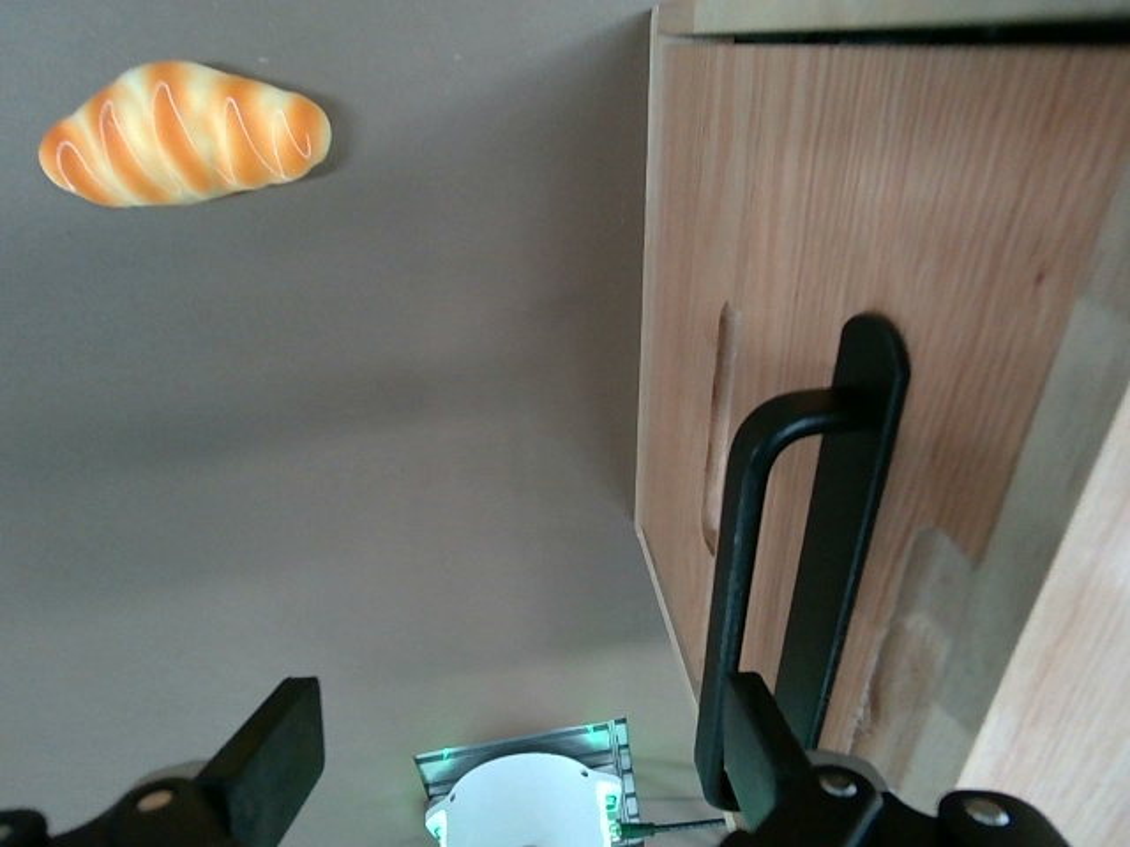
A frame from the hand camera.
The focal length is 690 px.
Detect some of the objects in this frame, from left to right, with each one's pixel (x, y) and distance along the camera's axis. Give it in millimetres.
- toy bread: [161, 133]; 321 mm
- wooden cabinet: [973, 198]; 131 mm

